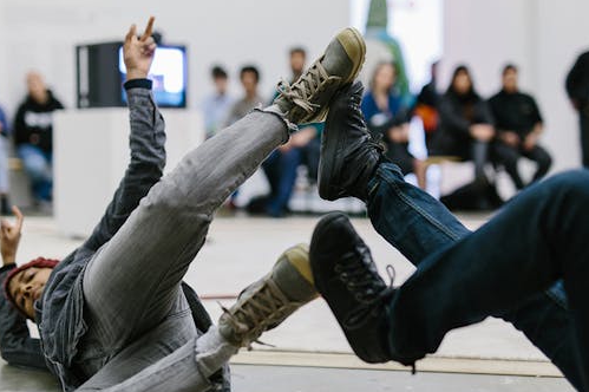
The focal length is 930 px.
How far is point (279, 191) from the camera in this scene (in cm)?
785

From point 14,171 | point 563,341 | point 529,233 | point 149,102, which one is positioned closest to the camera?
point 529,233

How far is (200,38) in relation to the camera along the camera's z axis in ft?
32.2

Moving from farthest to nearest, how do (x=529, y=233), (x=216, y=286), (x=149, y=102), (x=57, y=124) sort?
(x=57, y=124) > (x=216, y=286) > (x=149, y=102) > (x=529, y=233)

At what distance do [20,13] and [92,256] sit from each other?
7.87m

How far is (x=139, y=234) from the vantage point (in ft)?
5.65

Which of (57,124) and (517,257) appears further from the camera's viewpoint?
(57,124)

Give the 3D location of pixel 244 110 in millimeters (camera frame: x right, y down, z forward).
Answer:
(-441, -762, 8320)

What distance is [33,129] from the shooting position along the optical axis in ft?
29.7

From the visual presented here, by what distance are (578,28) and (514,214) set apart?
9.07 metres

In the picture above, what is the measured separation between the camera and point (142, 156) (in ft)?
6.61

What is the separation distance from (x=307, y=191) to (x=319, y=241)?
6768mm

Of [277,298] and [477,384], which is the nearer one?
[277,298]

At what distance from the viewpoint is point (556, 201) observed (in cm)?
128

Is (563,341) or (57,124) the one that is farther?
(57,124)

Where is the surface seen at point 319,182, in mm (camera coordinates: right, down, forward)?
(54, -30, 2048)

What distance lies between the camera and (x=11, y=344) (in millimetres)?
2459

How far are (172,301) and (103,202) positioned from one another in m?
3.98

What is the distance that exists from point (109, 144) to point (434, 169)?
5914 millimetres

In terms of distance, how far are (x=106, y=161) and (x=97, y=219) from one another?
393 millimetres

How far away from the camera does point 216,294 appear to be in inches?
140

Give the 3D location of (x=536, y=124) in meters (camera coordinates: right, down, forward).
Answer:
(2.17, -0.64, 8.30)

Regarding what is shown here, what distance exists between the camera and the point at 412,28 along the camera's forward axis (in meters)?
13.5
